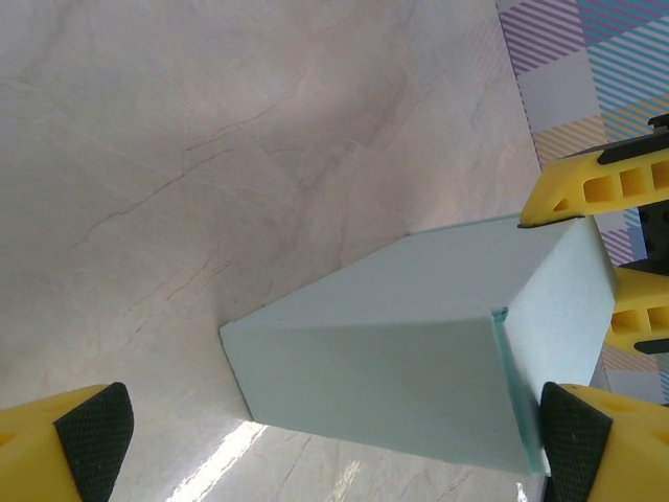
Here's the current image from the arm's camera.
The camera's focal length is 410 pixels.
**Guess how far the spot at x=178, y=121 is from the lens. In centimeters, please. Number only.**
15.1

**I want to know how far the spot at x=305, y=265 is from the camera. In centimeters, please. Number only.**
19.1

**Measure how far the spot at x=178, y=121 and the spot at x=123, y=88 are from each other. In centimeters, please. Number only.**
2.1

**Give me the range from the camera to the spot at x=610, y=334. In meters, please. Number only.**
0.175

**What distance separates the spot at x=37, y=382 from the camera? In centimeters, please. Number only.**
10.9

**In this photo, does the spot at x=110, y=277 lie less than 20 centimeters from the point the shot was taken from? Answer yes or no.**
yes

